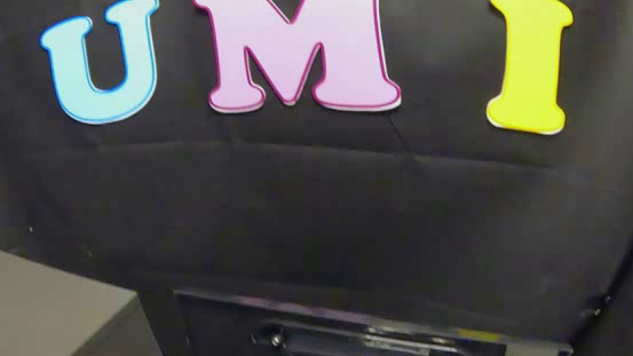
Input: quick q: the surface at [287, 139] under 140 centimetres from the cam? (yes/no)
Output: yes
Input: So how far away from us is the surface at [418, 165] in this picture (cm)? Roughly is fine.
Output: 72 centimetres
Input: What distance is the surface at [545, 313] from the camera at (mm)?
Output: 767 millimetres
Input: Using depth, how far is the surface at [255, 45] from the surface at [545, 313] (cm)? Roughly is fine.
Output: 100 centimetres
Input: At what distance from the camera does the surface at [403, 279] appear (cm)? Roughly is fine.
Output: 82 centimetres
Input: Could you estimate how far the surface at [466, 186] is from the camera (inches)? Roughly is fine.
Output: 28 inches
